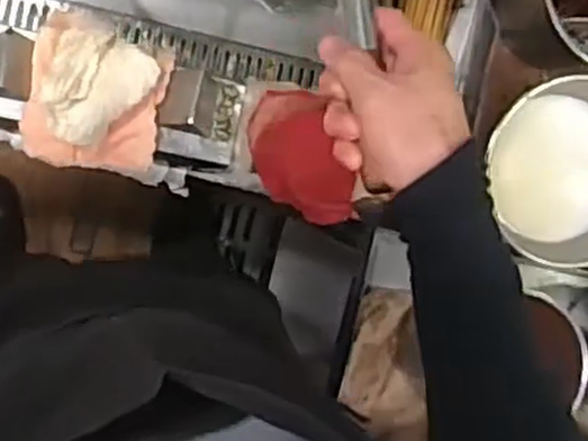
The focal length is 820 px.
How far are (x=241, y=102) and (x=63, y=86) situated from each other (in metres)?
0.164

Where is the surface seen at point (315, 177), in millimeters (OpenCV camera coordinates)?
(19, -40, 758)

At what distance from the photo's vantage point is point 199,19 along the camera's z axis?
790mm

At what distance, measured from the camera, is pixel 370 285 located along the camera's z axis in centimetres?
81.1

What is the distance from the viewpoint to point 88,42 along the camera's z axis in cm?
66.2

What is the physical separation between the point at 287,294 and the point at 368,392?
0.488m

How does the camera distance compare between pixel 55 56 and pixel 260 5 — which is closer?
pixel 55 56

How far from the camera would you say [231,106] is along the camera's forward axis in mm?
733

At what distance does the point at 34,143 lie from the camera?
700 millimetres

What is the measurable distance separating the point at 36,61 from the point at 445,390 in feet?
1.412

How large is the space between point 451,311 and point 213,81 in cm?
32.7

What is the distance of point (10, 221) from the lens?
1431 millimetres

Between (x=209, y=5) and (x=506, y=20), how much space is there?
0.282m

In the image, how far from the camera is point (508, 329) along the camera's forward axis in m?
0.493

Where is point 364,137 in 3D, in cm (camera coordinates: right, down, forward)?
(4.2, -5.0, 49.7)

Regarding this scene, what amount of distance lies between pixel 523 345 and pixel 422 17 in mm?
350

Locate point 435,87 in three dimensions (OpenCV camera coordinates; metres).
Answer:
(0.082, -0.078, 0.482)

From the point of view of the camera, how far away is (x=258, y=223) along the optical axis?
1525mm

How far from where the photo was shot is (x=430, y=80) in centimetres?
48.2
